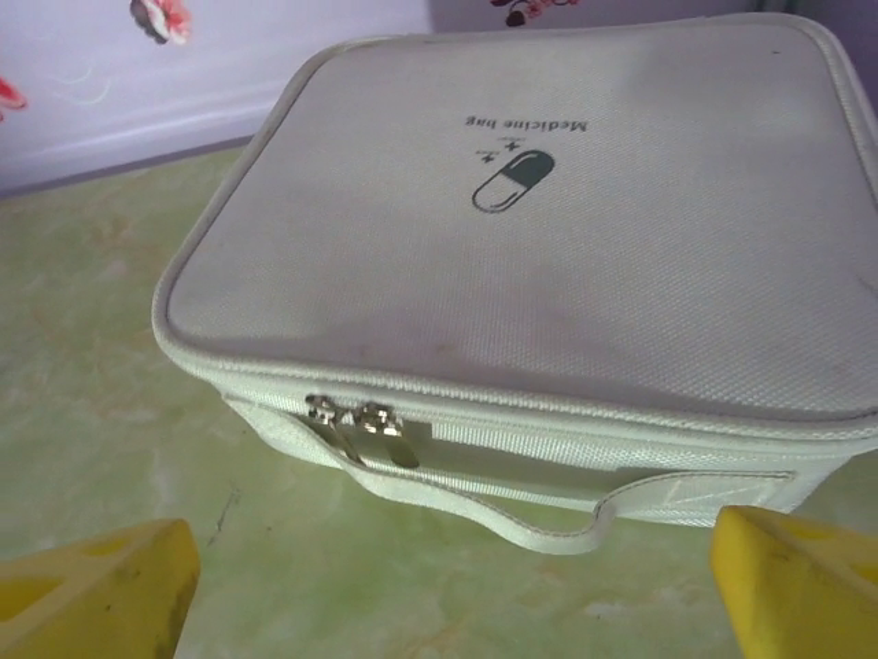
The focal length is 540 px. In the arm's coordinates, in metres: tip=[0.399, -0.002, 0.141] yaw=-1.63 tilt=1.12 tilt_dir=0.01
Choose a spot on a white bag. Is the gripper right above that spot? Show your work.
White bag: at (549, 234)
Spot straight below the gripper: (508, 653)
Gap right in the image ≈ 0.032 m
Gap up in the image ≈ 0.114 m
Image right, in the arm's axes = (cos(yaw), sin(yaw)) = (cos(-1.63), sin(-1.63)) = (-0.059, -0.998)
Image up, in the arm's axes = (-sin(yaw), cos(yaw)) = (0.998, -0.059)
Move = gap right * image right + gap up * image up = 0.032 * (-0.059, -0.998) + 0.114 * (0.998, -0.059) = (0.112, -0.039) m
Target = tip + move = (0.399, -0.002) + (0.112, -0.039) = (0.511, -0.041) m
Distance to move = sqrt(0.112^2 + (-0.039)^2) = 0.119 m
Lined up (within 0.02 m)? 0.119 >= 0.02, so no
